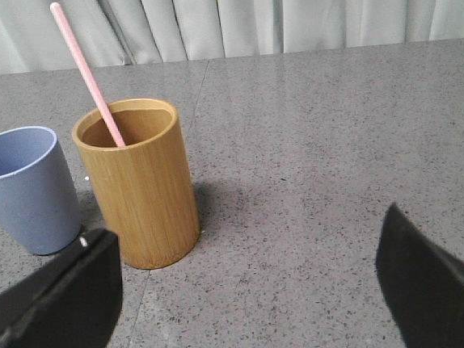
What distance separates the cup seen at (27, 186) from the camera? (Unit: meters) It's about 0.326 meters away.
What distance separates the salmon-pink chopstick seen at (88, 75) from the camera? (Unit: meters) It's about 0.328 meters away.
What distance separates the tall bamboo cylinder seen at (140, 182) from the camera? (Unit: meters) It's about 0.301 meters away.
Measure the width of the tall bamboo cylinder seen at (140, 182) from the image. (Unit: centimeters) Roughly 7.7 centimeters.
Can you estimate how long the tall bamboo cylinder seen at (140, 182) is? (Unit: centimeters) It's 15.0 centimeters long.
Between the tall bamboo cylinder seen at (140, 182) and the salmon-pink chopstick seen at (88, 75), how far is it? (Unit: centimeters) Straight line: 10.2 centimeters.
